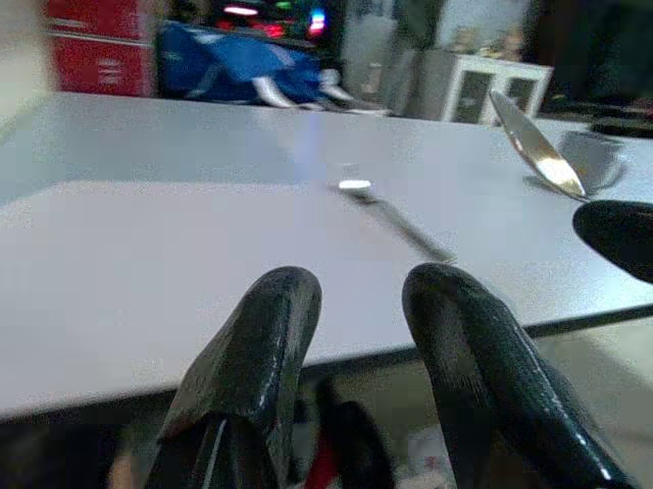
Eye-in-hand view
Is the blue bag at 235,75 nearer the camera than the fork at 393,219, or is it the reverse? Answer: The fork
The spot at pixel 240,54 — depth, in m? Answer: 0.854 meters
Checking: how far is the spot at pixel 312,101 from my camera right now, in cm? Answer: 93.7 centimeters
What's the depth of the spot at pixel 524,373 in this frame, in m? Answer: 0.060 meters
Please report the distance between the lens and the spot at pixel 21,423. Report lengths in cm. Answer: 18.9 centimeters
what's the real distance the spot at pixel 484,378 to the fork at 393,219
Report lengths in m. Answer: 0.345 meters
